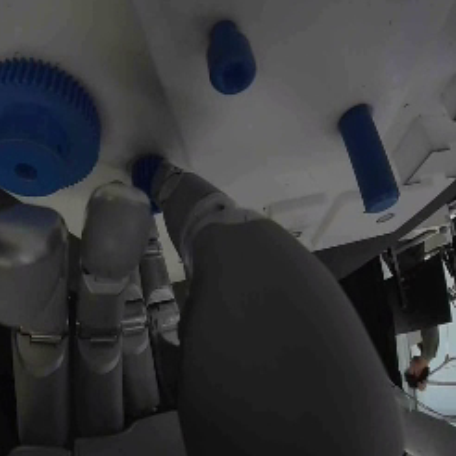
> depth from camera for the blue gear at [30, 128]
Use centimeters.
7.2 centimeters.
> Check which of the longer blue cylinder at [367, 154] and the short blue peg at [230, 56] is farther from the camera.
The longer blue cylinder sits farther back.
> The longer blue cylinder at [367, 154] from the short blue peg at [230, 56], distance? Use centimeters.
They're about 6.8 centimeters apart.
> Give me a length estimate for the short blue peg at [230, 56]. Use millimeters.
I'd put the short blue peg at [230, 56] at 18 millimeters.
